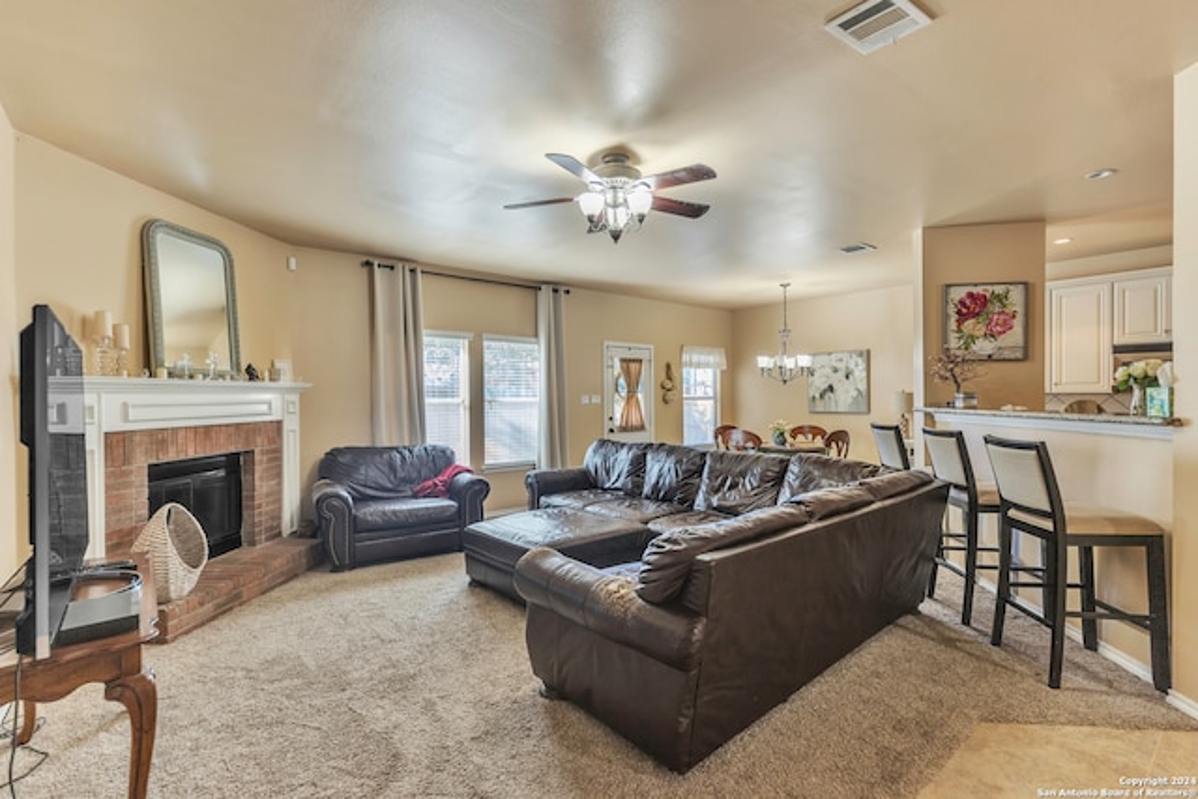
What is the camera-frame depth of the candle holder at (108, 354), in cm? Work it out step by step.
Edge pixels: (110, 336), (110, 376)
True size across the view ≈ 22.9 cm
Size in pixels = 376 - 336 = 40 px
Focal length ≈ 550 px
Distance from the camera = focal length × true size / size in pixels = 550 × 22.9 / 40 = 314.9 cm
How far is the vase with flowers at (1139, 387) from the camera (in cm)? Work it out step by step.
Edge pixels: (1113, 386), (1173, 386)
True size across the view ≈ 28.3 cm
Size in pixels = 1173 - 1113 = 60 px
Distance from the camera = focal length × true size / size in pixels = 550 × 28.3 / 60 = 259.4 cm
